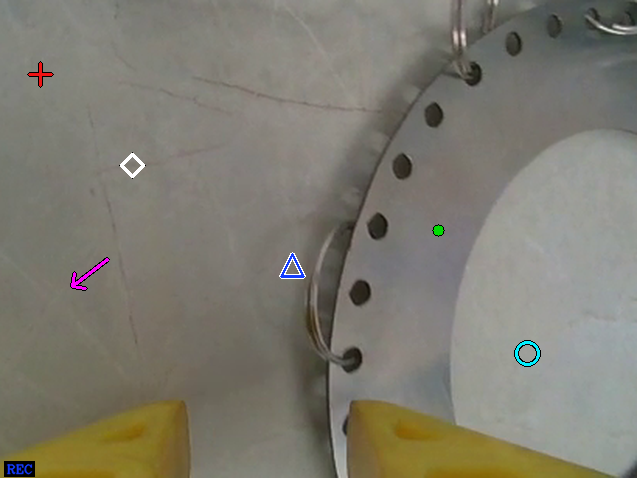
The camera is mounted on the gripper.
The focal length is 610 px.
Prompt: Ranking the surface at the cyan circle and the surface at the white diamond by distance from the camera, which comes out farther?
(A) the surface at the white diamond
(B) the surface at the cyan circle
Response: B

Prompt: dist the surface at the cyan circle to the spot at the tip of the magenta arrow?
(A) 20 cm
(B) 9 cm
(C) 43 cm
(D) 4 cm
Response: B

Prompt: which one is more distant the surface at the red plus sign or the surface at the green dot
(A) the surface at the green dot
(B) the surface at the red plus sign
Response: A

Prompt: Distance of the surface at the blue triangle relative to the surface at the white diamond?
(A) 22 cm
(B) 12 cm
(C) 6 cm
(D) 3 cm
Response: D

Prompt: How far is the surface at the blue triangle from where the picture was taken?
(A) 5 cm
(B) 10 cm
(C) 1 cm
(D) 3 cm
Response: B

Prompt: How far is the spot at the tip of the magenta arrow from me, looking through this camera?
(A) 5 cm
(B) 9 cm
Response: B

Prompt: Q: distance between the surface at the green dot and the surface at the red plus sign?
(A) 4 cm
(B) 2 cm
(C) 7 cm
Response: C

